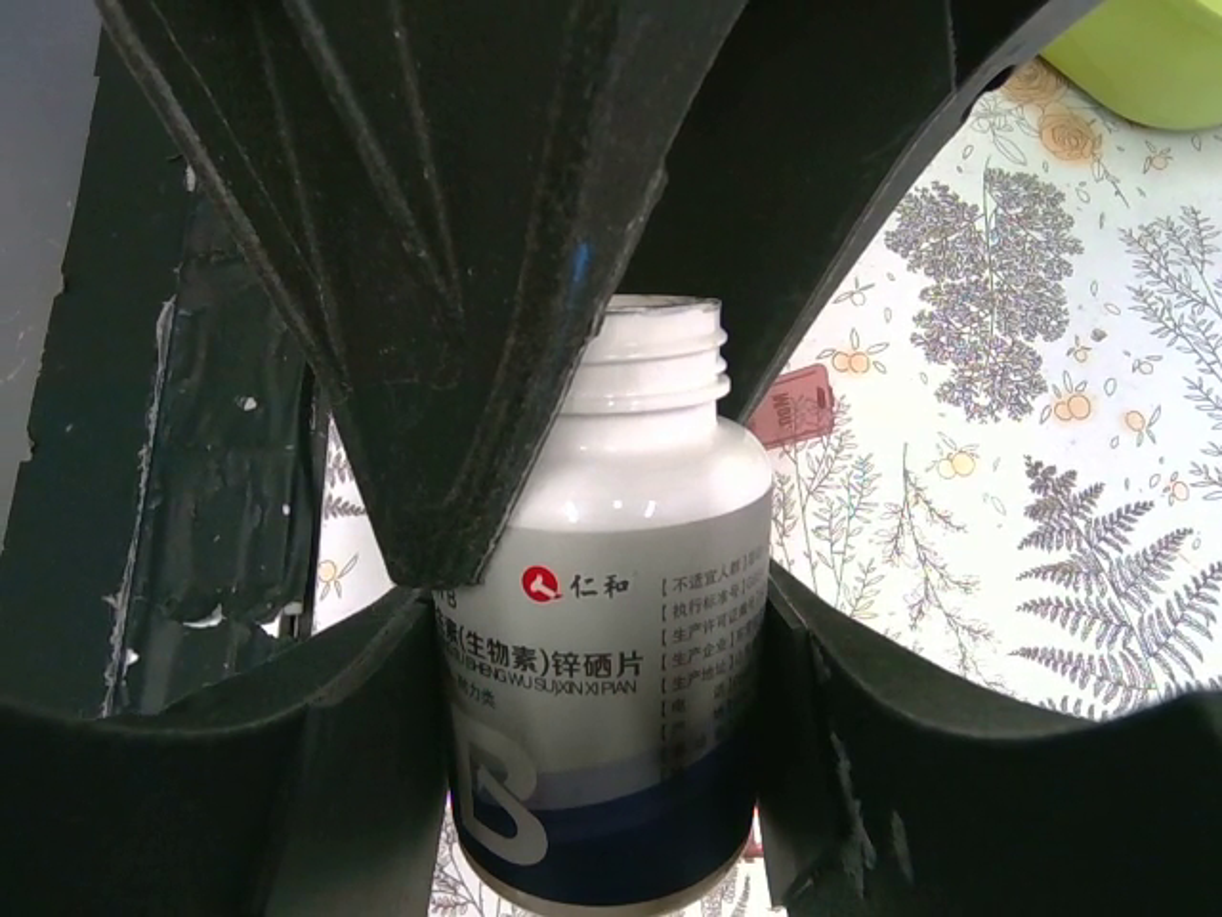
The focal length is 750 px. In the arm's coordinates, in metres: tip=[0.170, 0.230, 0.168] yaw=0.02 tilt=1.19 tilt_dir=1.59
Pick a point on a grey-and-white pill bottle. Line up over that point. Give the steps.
Grey-and-white pill bottle: at (604, 644)
Spot straight below the gripper: (604, 563)
Gap right in the image ≈ 0.001 m
Gap up in the image ≈ -0.020 m
Image right, in the arm's axes = (cos(yaw), sin(yaw)) = (cos(0.02), sin(0.02)) = (1.000, 0.020)
Image up, in the arm's axes = (-sin(yaw), cos(yaw)) = (-0.020, 1.000)
Move = gap right × image right + gap up × image up = 0.001 × (1.000, 0.020) + (-0.020) × (-0.020, 1.000) = (0.001, -0.020) m
Goal = tip + move = (0.170, 0.230) + (0.001, -0.020) = (0.171, 0.210) m
Distance to move = √(0.001² + (-0.020)²) = 0.02002 m
Lined up to begin with (within 0.02 m)? 0.02002 ≥ 0.02, so no
